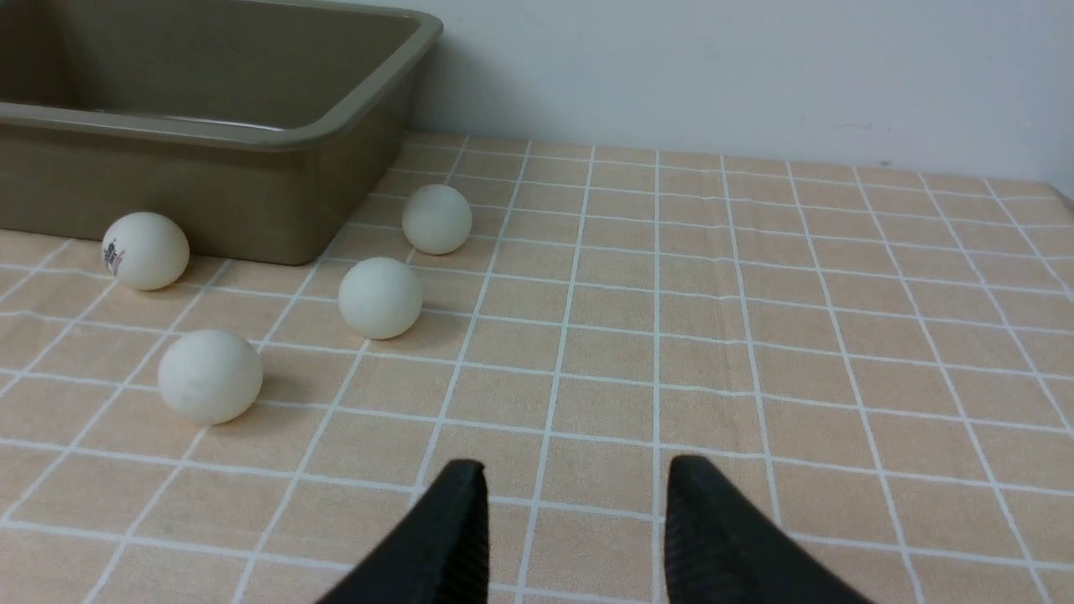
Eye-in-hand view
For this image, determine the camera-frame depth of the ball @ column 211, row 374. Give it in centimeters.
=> From the lens, the ball @ column 211, row 374 is about 30.9 cm away.
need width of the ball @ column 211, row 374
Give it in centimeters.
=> To grasp the ball @ column 211, row 374, the gripper must open about 4.0 cm.
